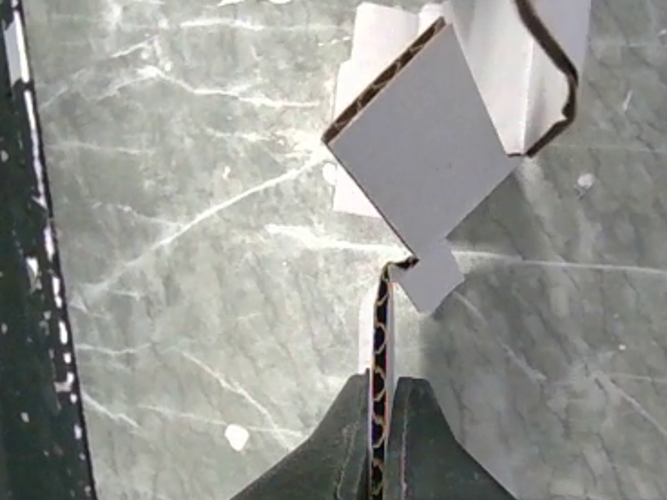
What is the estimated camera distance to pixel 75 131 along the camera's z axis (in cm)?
36.1

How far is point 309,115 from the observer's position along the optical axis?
30.7cm

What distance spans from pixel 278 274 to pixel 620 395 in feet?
0.441

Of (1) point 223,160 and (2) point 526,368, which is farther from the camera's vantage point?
(1) point 223,160

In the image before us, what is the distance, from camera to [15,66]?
0.381 m

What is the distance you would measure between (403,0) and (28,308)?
20.9 centimetres

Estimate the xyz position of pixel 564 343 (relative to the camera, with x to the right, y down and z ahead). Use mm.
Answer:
(77, 31, 252)

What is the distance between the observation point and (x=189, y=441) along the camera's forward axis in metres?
0.315

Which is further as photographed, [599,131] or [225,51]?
[225,51]

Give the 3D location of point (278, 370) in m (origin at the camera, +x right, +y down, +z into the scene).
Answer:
(-0.020, 0.046, 0.300)

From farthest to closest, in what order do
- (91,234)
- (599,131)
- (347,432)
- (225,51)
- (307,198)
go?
(91,234) → (225,51) → (307,198) → (599,131) → (347,432)

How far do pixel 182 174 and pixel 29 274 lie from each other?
89 millimetres

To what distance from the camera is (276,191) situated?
1.018 feet

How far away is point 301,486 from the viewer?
9.1 cm

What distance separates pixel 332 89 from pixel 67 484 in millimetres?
197

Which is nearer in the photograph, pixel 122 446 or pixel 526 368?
pixel 526 368

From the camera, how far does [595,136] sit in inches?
10.08

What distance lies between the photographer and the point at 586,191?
25.5 centimetres

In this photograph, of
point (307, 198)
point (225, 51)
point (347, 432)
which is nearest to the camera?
point (347, 432)

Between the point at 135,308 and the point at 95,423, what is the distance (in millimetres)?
51

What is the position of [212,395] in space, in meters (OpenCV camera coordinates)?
(-0.046, 0.057, 0.312)

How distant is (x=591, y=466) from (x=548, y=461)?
1.4 centimetres

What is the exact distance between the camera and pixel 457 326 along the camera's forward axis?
27.0 centimetres
